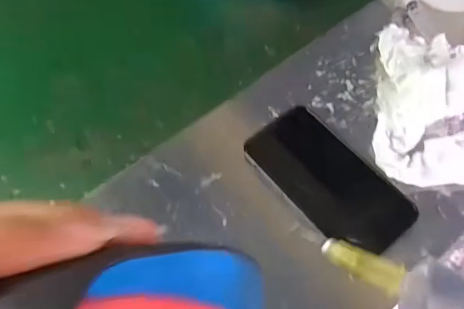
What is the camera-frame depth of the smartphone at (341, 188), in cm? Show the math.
Edge pixels: (268, 124), (394, 242)
Actual size across the view: about 14.6 cm
Apparent size = sqrt((394 - 268)^2 + (242 - 124)^2) = 173 px
Focal length: about 450 px
Depth = focal length * actual size / apparent size = 450 * 14.6 / 173 = 38.0 cm
